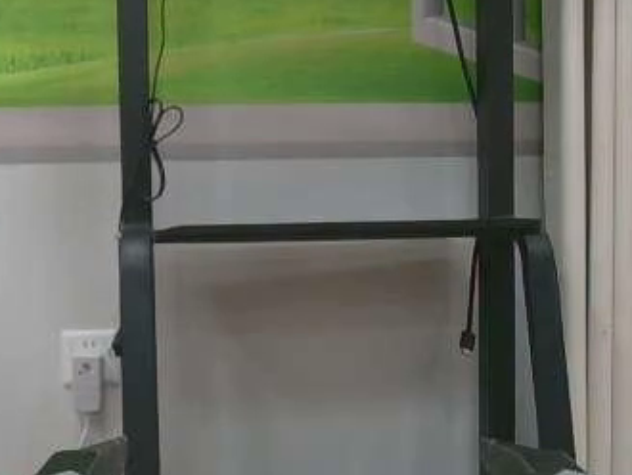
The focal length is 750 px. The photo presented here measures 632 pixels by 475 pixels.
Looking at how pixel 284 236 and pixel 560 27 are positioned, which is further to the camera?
pixel 560 27

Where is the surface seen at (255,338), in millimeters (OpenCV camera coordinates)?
(-95, 158, 1165)

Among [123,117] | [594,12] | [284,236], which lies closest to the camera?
[284,236]

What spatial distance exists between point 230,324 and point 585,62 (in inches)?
25.51

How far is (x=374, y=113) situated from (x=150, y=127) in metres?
0.368

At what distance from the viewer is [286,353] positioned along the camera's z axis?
1.173 metres

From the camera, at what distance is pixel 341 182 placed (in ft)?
3.898

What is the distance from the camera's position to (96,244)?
1126 mm

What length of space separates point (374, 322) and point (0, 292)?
0.578 metres

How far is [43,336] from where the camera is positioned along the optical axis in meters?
1.112

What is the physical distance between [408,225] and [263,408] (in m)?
0.432

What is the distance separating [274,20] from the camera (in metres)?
1.169

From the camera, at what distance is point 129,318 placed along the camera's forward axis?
2.864 ft

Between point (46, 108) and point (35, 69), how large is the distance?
59 mm

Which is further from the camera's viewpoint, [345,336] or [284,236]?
[345,336]

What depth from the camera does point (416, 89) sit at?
120.8 centimetres

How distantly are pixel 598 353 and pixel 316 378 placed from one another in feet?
1.369

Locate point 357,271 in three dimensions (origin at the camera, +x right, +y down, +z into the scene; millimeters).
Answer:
(63, 54, 1191)

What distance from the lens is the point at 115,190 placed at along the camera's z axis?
1.130 meters

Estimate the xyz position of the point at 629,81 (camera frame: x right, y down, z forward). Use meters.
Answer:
(0.443, -0.221, 1.107)

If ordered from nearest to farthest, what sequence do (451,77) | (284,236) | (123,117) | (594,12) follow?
(284,236), (123,117), (594,12), (451,77)

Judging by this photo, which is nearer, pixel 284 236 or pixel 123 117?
pixel 284 236

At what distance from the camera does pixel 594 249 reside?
1.102 meters
